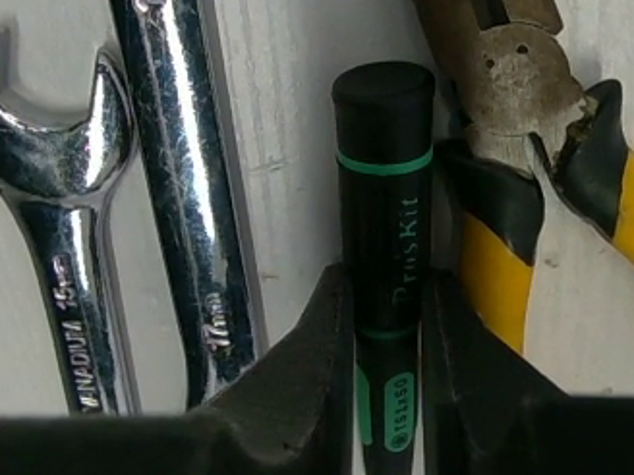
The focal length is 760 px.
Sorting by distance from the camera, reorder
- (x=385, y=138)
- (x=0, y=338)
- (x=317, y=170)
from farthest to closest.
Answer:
1. (x=0, y=338)
2. (x=317, y=170)
3. (x=385, y=138)

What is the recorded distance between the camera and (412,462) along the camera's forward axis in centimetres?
16.1

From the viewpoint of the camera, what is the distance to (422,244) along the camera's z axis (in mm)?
133

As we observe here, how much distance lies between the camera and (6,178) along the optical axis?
0.142 m

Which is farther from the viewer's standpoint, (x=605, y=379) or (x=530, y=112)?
(x=605, y=379)

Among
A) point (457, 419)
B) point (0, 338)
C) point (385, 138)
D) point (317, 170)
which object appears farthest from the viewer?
point (0, 338)

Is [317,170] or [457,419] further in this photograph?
[317,170]

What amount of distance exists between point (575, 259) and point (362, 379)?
0.155 ft

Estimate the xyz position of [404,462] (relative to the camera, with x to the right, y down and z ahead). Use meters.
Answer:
(0.018, 0.045, 0.157)

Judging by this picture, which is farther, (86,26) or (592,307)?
(592,307)

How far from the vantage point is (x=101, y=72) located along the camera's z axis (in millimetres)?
132

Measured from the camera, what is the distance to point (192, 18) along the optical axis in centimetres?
12.6

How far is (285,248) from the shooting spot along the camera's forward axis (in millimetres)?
148

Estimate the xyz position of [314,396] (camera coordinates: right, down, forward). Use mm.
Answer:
(0, 17, 85)

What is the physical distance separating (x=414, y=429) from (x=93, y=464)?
0.126 meters

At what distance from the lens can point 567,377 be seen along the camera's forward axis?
0.160m

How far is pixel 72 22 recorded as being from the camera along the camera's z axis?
130mm

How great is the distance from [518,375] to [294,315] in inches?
2.82

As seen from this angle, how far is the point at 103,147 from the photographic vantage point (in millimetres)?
139

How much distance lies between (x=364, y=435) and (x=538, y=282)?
0.045 metres

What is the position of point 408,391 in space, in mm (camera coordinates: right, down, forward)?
(18, 29, 147)

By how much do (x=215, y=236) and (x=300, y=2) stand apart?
0.047m

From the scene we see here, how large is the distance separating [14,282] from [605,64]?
0.119m
